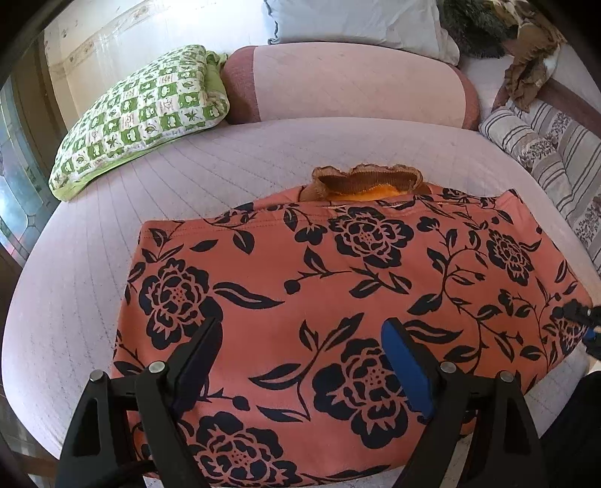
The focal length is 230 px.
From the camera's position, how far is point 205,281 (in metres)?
0.168

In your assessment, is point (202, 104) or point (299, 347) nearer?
point (299, 347)

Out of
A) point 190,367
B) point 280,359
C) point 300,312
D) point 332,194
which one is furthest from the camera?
point 332,194

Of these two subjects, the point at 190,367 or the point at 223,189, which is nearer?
the point at 190,367

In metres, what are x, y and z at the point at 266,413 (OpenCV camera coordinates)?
(-0.020, 0.094, 0.112)

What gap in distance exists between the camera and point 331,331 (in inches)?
5.68

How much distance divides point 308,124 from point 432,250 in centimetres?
40.8

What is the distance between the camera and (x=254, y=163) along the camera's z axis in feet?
1.120

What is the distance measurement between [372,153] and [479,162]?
268 mm

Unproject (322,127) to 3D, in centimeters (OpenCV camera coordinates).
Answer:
(4.7, -27.4, 44.0)

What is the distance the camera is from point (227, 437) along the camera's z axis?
10.2cm

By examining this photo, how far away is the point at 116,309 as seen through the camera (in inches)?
6.99

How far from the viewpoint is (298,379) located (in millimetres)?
125

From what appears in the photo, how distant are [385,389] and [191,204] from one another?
0.298 metres

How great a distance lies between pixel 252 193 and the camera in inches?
11.28

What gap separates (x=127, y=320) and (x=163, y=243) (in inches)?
3.21

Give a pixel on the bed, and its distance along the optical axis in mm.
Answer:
(244, 158), 354 mm

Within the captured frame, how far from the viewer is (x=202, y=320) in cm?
14.9
